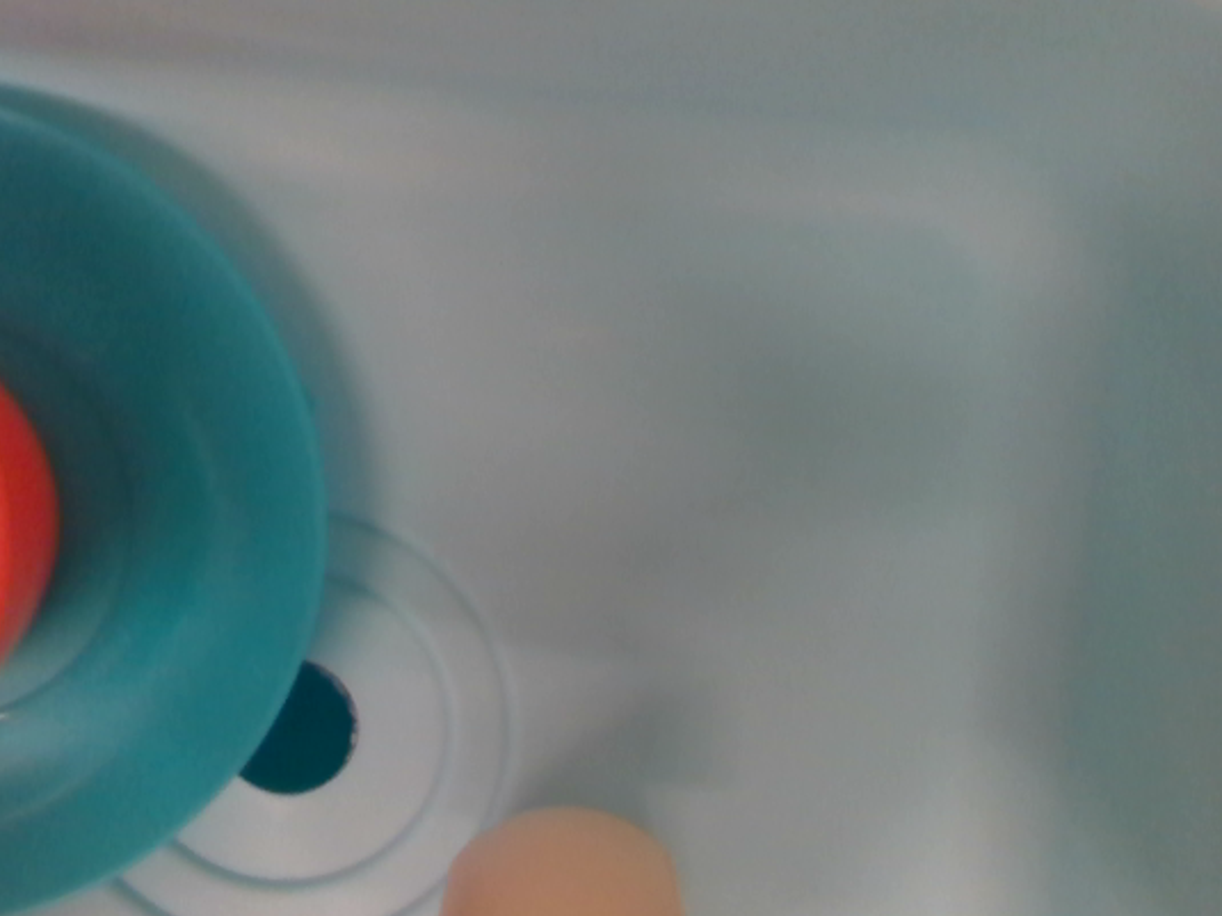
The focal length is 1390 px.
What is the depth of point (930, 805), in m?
0.19
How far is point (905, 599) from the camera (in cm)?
18.7
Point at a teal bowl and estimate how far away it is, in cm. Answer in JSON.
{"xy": [138, 350], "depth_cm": 16.7}
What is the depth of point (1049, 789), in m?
0.18
